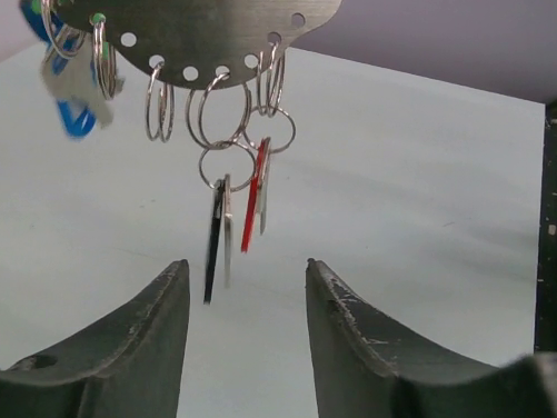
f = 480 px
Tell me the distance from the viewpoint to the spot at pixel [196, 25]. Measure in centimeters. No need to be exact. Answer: 14 cm or so.
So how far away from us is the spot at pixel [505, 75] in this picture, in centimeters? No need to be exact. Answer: It's about 69 cm away.
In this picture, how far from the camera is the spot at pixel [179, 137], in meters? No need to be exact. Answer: 0.54 m, roughly.
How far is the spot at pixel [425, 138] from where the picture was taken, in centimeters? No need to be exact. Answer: Approximately 57 cm.
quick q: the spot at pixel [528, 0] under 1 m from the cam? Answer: yep
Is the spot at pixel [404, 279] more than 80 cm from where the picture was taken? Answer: nope
